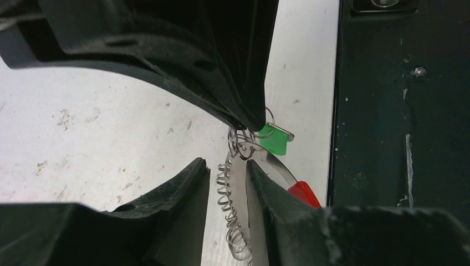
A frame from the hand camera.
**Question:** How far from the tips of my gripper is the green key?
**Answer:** about 35 mm

